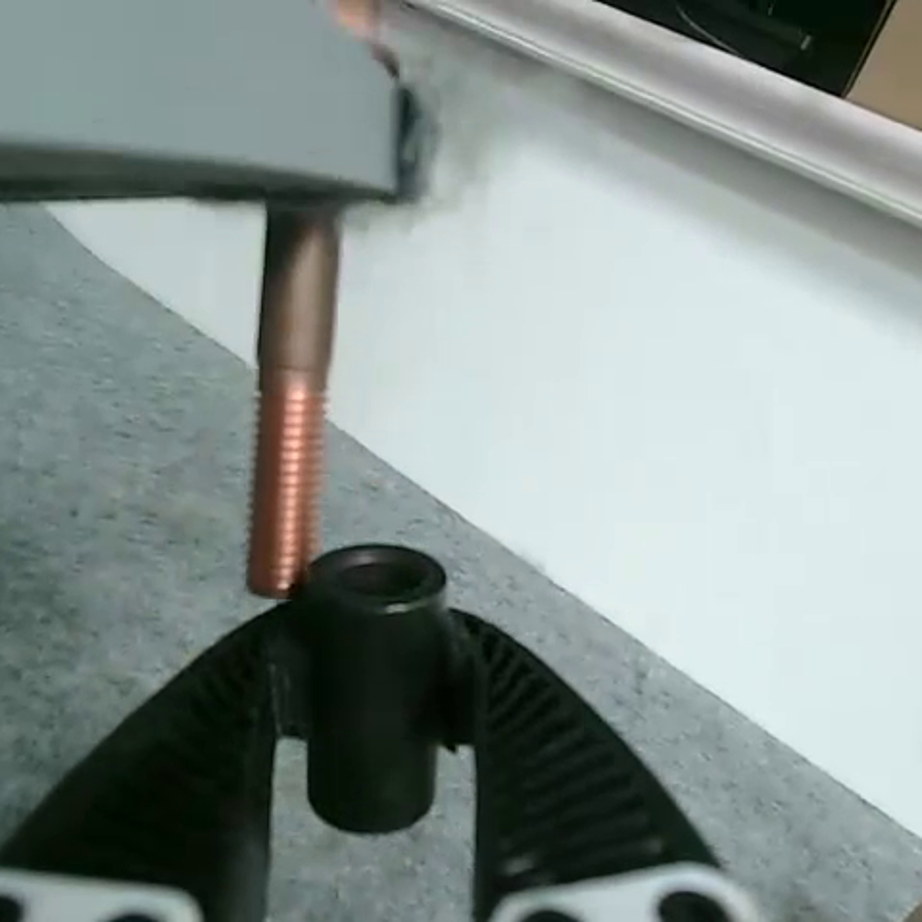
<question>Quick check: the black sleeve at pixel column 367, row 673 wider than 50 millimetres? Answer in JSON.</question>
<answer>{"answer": false}</answer>
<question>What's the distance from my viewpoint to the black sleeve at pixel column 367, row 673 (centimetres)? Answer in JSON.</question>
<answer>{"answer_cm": 11.0}</answer>
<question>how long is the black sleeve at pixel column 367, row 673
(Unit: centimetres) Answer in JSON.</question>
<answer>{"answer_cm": 3.9}</answer>
